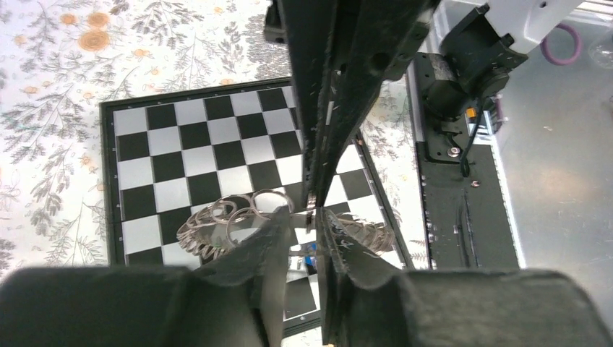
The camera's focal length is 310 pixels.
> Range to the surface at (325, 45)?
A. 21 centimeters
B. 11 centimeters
B. 11 centimeters
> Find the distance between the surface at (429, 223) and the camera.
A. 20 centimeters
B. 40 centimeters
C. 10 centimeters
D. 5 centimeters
B. 40 centimeters
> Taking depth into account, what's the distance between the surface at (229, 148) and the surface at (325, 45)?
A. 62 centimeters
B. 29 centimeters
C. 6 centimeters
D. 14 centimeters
B. 29 centimeters
